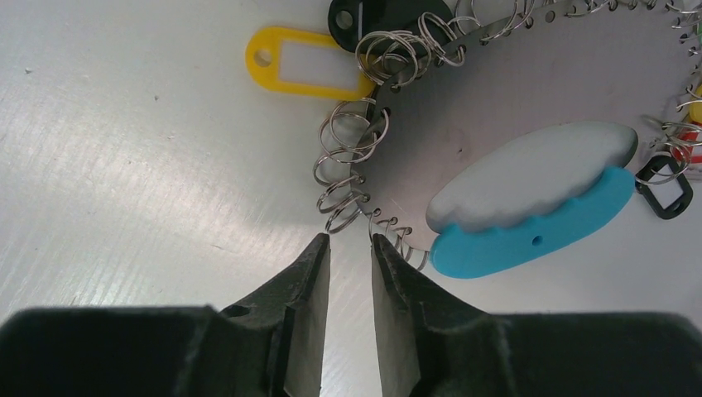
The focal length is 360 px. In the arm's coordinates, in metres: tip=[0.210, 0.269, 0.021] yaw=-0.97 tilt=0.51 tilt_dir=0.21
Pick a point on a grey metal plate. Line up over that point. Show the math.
Grey metal plate: pixel (513, 107)
Spot straight below the gripper: (342, 223)
Gap right in the image ≈ 0.076 m
Gap up in the image ≈ 0.050 m
Image right, in the arm's axes = (cos(yaw), sin(yaw)) = (cos(-0.97), sin(-0.97)) = (0.565, -0.825)
Image up, in the arm's axes = (-sin(yaw), cos(yaw)) = (0.825, 0.565)
Move = gap right · image right + gap up · image up = 0.076 · (0.565, -0.825) + 0.050 · (0.825, 0.565) = (0.084, -0.034) m
Target = tip + move = (0.210, 0.269) + (0.084, -0.034) = (0.294, 0.235) m
Distance to move = √(0.084² + (-0.034)²) = 0.091 m
Lined up before the move (within 0.02 m)? 0.091 ≥ 0.02, so no
